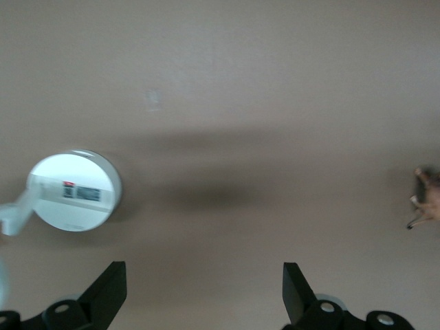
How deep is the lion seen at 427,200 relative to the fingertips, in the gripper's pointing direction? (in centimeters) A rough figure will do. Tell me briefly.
About 27 centimetres, forward only.
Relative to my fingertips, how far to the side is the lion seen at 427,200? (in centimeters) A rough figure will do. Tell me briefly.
Should be 35 centimetres to the right.
